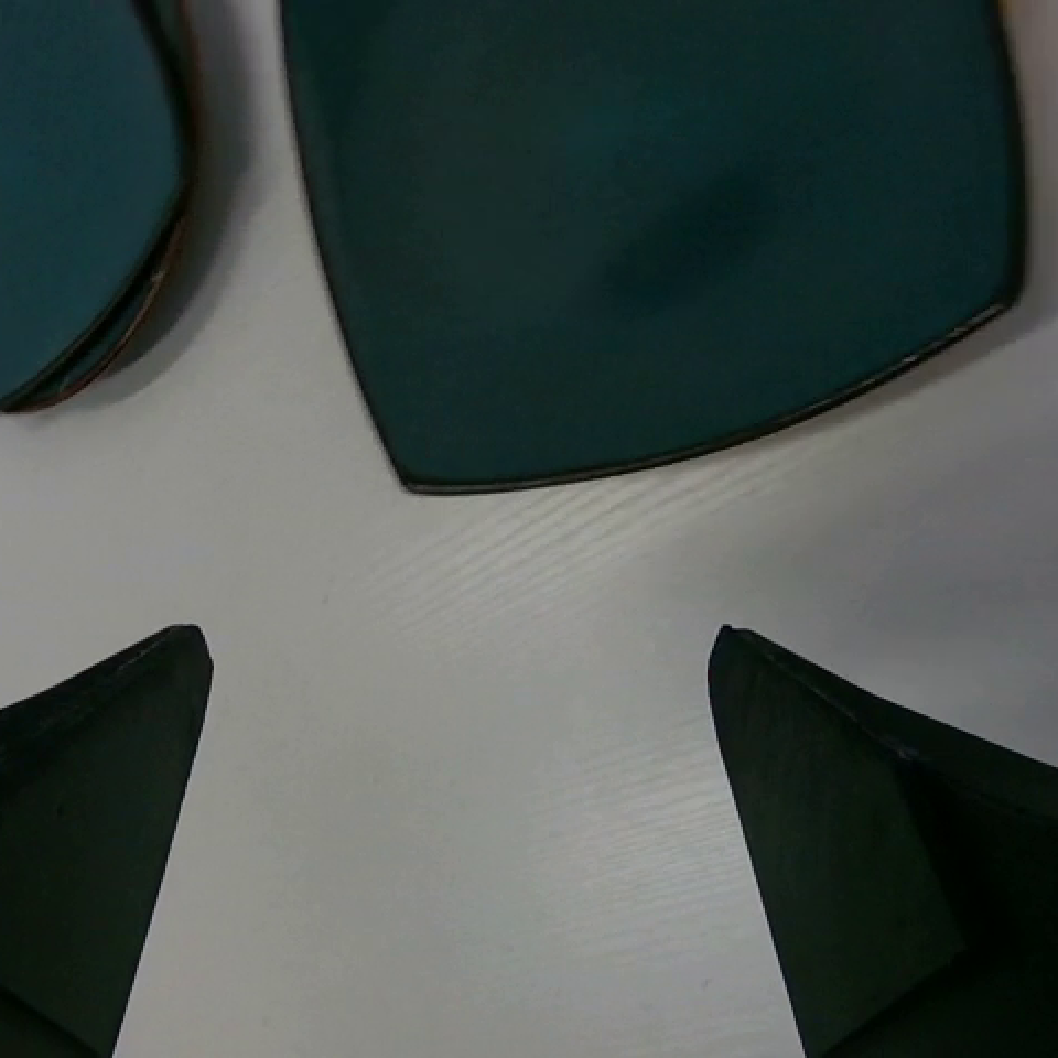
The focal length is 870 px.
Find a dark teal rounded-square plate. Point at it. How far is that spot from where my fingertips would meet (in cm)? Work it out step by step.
Where the fingertips would meet: at (453, 647), depth ~ 14.9 cm
Dark teal rounded-square plate: at (660, 221), depth ~ 22.5 cm
Ahead = object depth - fingertip depth = 22.5 - 14.9 = 7.6 cm
Right of the fingertips ~ 5.4 cm
Down from the fingertips ~ -10.0 cm
Straight-line distance = sqrt(ahead**2 + right**2 + down**2) = sqrt(7.6**2 + 5.4**2 + (-10.0)**2) = 13.7 cm
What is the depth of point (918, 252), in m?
0.20
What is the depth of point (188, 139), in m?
0.30
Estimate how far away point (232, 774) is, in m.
0.35
